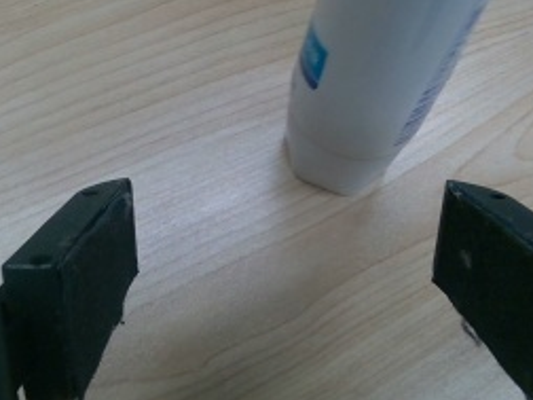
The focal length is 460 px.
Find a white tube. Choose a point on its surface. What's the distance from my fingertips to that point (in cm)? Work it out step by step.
Where the fingertips would meet: pixel (282, 212), depth ≈ 11.4 cm
White tube: pixel (386, 56), depth ≈ 9.7 cm
Ahead = object depth − fingertip depth = 9.7 − 11.4 = -1.7 cm
Right of the fingertips ≈ 2.0 cm
Down from the fingertips ≈ -3.4 cm
Total distance = √(ahead² + right² + down²) = √((-1.7)² + 2.0² + (-3.4)²) = 4.3 cm
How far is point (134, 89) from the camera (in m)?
0.166
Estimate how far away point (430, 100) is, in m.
0.109
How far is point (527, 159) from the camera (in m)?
0.161
